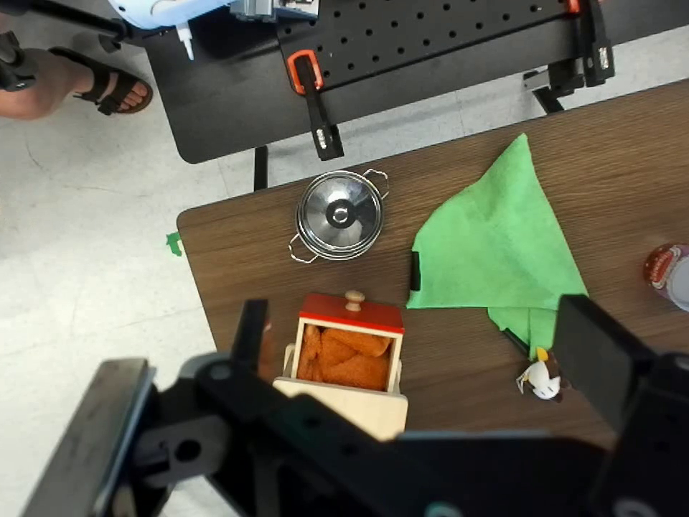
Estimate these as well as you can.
How far into the scene is the perforated plate, counting from the camera?
1. 32.9 inches
2. 15.0 inches
3. 10.1 inches
4. 22.2 inches
=> 4
Is the metal pot more than 1.9 inches wide, edge to edge?
1. Yes
2. No
=> 1
How far from the camera would you say the metal pot is?
1. 12.7 inches
2. 88.2 inches
3. 24.2 inches
4. 46.2 inches
=> 3
